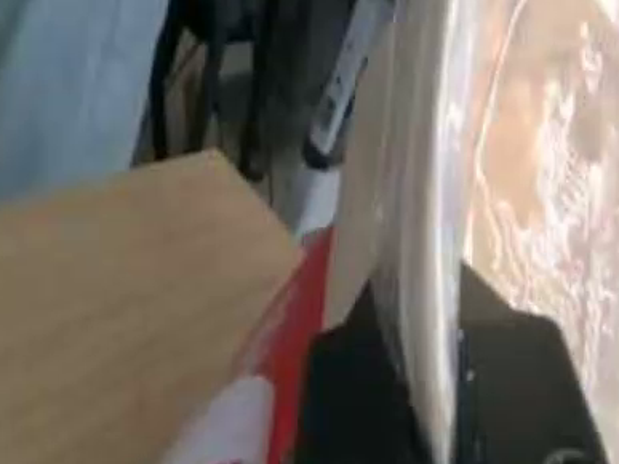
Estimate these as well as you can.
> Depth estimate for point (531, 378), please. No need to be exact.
11 centimetres
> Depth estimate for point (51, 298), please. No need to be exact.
52 centimetres
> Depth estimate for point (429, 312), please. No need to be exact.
12 centimetres
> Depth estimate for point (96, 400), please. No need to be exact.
48 centimetres
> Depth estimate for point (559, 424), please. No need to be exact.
11 centimetres
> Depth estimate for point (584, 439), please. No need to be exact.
10 centimetres
